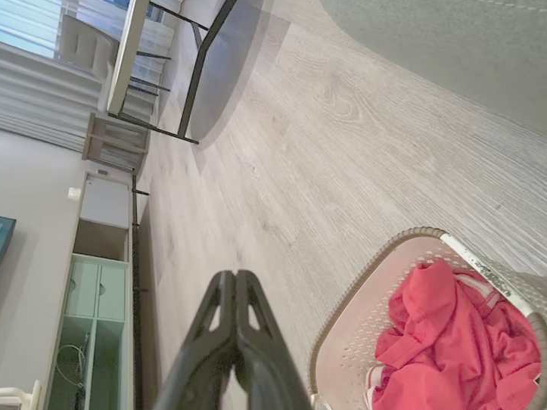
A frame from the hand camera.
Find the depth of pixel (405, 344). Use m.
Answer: I'd say 0.50 m.
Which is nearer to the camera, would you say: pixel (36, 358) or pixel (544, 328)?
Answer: Should be pixel (544, 328).
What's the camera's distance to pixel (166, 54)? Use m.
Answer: I'd estimate 3.60 m.
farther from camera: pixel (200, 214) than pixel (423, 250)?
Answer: yes
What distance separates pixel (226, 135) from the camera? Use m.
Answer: Estimated at 1.57 m.
